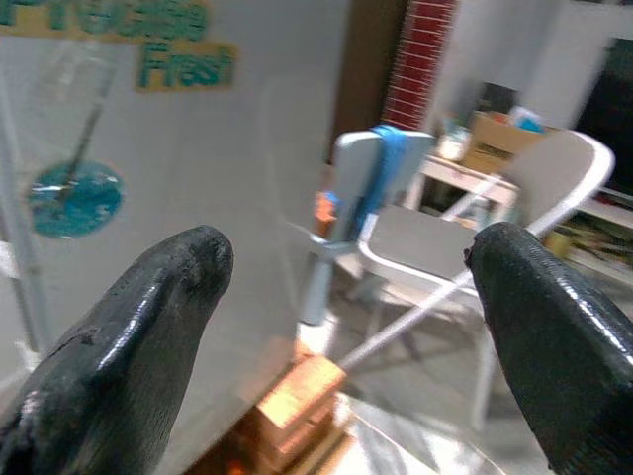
Input: Which is closer to where the photo was taken from, the surface at (415, 273) or the surface at (122, 210)?
Output: surface at (122, 210)
Input: What distance is the surface at (80, 189) from the camera at (centimetres)? Leave out the unit.
Output: 33.2
Input: Work out how far the surface at (554, 262) is from the camera's viewpoint. [centimetres] Leave out the unit.
Output: 7.7
Input: I'd like the distance from the camera to the surface at (584, 278). [centimetres] Leave out the unit.
Output: 7.2
Input: Looking at this photo, is the surface at (184, 38) or the surface at (390, 177) farther from where the picture was taken?
Output: surface at (390, 177)
Input: Please give distance of the surface at (554, 262) from the surface at (584, 278). [centimetres] Leave out the unit.
Output: 0.6
